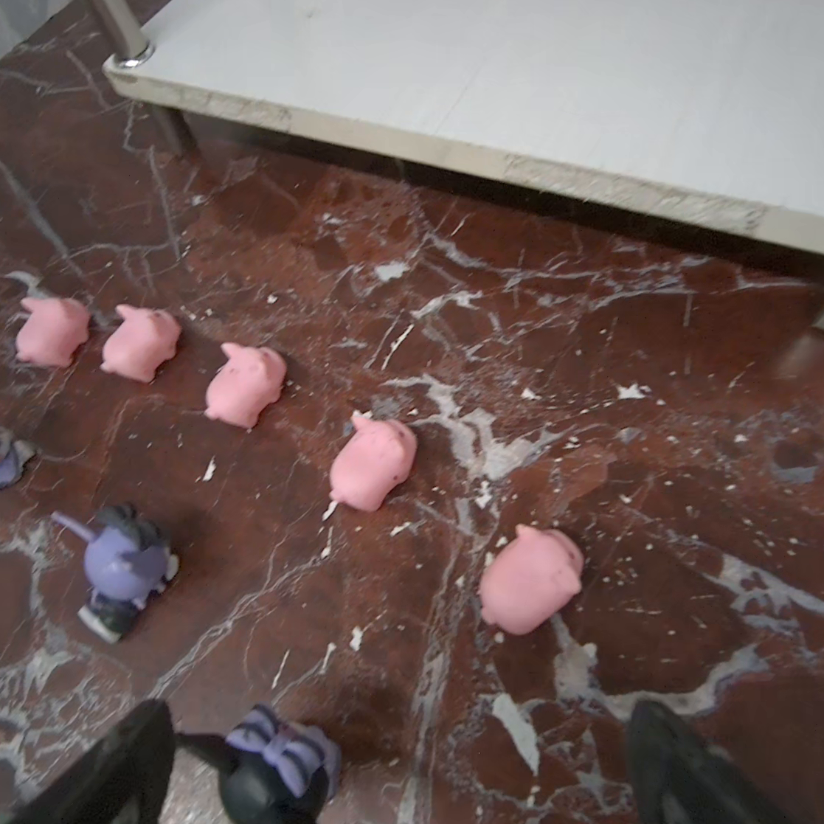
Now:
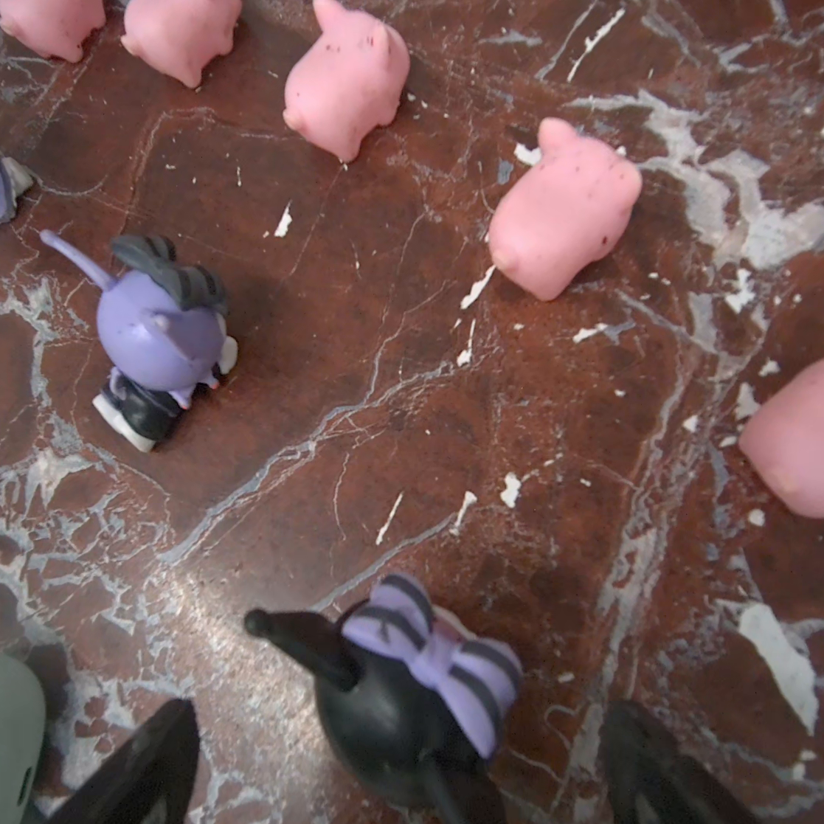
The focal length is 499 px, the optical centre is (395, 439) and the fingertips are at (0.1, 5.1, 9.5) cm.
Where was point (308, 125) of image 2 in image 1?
[221, 416]
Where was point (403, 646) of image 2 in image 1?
[257, 742]
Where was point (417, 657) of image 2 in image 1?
[266, 748]
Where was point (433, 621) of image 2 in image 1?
[281, 727]
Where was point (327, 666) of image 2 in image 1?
[218, 762]
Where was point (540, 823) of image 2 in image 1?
out of view
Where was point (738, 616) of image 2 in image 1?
[492, 703]
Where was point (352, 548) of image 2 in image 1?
[257, 693]
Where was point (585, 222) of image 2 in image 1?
[380, 470]
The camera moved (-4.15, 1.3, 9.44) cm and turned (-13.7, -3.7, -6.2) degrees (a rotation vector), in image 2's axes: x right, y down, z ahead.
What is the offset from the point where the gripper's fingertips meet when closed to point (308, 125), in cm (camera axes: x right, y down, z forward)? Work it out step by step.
Match in image 1: (221, 416)
Lens distortion: small, but non-square pixels can throw off triangulation
Estimated depth ≈ 16.3 cm
Right of the camera ≈ -2.8 cm
Down from the camera ≈ -9.6 cm
Offset = (right, down, depth) - fingertips = (-2.8, -9.6, 16.3) - (0.1, 5.1, 9.5) = (-2.9, -14.7, 6.8) cm
Would closing now pinch that exact spot? no
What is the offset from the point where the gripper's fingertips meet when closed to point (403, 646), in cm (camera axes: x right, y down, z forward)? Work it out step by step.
Match in image 1: (257, 742)
Lens distortion: small
Without the rotation = (257, 742) rotated by (13.7, 3.7, 6.2) degrees = (281, 581)
Parallax in x = 281 - 403 = -122 px
Pixels from centre = 281 - 395 = -114 px
Depth = (focal length × move right - pixels from centre × move ahead) / parallax = (499 × (-4.15) - (-114) × 9.44) / (-122) = (-2070.85 - (-1076.16)) / (-122) = -994.69 / (-122) = 8.2 cm
Right of the camera ≈ 0.1 cm
Down from the camera ≈ 3.1 cm
Offset = (right, down, depth) - fingertips = (0.1, 3.1, 8.2) - (0.1, 5.1, 9.5) = (0.0, -2.0, -1.3) cm
Would closing now pinch that exact spot? no
